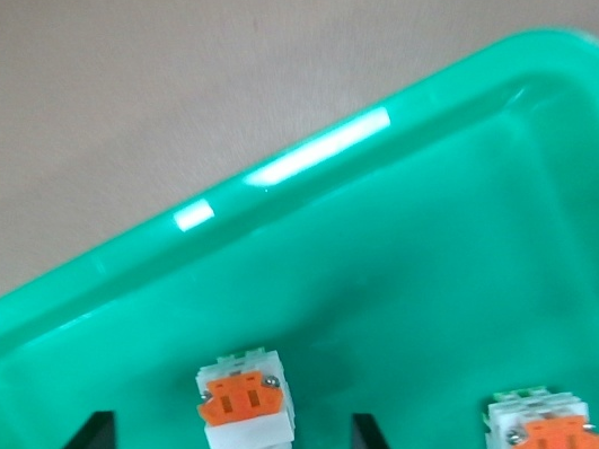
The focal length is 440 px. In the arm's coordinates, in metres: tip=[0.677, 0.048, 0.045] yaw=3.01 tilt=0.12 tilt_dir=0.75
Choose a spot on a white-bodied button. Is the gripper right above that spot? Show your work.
White-bodied button: pixel (247, 420)
Where the gripper would land: (241, 399)
Error right in the image ≈ 0.003 m
Error up in the image ≈ -0.009 m
Image right, in the arm's axes = (cos(yaw), sin(yaw)) = (cos(3.01), sin(3.01)) = (-0.991, 0.131)
Image up, in the arm's axes = (-sin(yaw), cos(yaw)) = (-0.131, -0.991)
Move = error right × image right + error up × image up = 0.003 × (-0.991, 0.131) + (-0.009) × (-0.131, -0.991) = (-0.002, 0.009) m
Target = tip + move = (0.677, 0.048) + (-0.002, 0.009) = (0.675, 0.057) m
Distance to move = √((-0.002)² + 0.009²) = 0.009 m
Lined up (within 0.02 m)? 0.009 < 0.02, so yes
